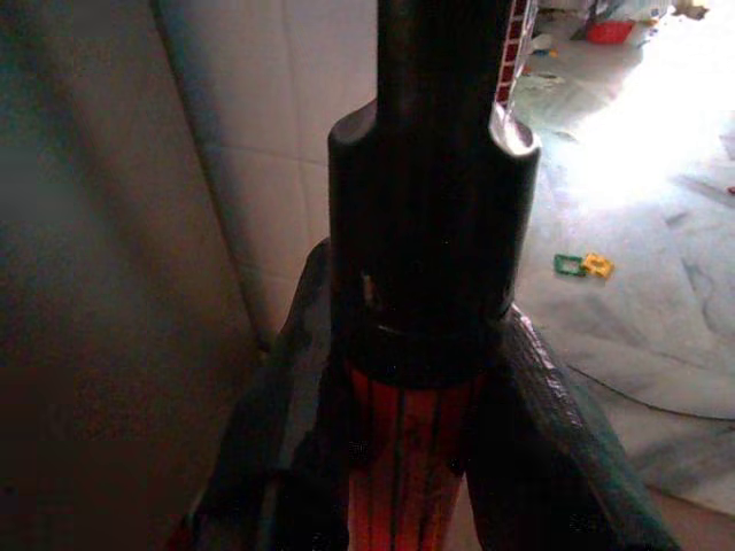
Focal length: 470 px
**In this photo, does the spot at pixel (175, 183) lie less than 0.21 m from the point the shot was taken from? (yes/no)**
no

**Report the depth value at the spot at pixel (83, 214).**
0.403 m

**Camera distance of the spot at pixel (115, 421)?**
0.501 m

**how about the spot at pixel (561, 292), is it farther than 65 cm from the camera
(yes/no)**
yes

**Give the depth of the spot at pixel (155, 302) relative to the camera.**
0.517 m

